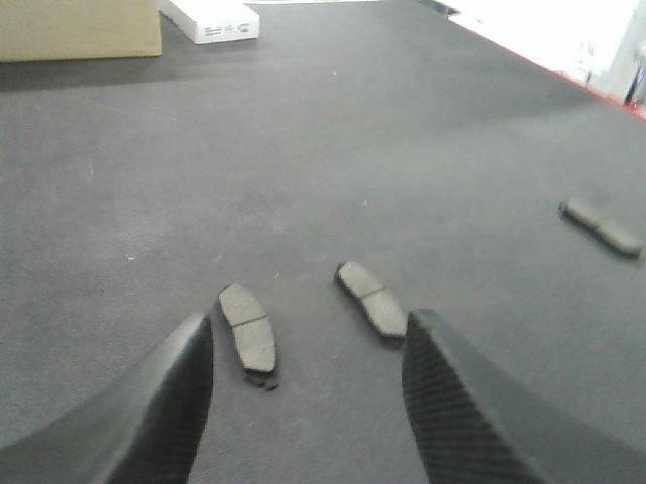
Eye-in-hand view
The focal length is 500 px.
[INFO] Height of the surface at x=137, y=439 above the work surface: 27.4 cm
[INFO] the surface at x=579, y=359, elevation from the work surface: 0.0 cm
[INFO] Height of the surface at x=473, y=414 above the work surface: 27.1 cm
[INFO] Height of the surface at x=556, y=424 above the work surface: 27.4 cm
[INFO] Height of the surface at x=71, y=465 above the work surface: 27.1 cm
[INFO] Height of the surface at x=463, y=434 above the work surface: 26.5 cm
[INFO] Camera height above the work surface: 34.7 cm
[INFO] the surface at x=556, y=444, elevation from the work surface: 27.5 cm
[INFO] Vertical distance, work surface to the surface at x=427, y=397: 25.6 cm
